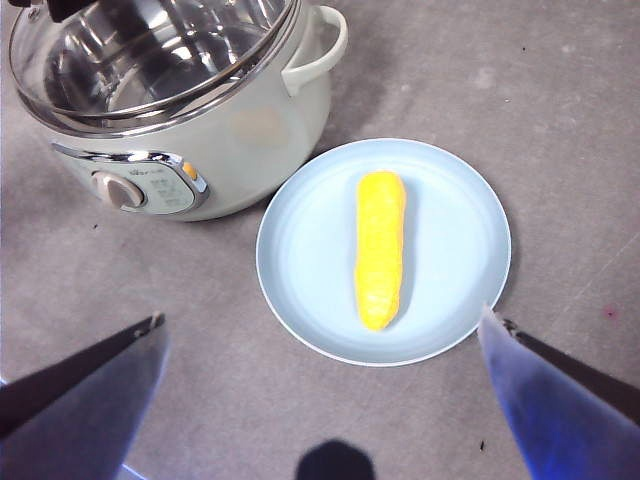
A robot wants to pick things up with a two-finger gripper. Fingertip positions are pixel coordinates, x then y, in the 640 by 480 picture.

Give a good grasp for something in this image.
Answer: [[346, 254], [416, 253]]

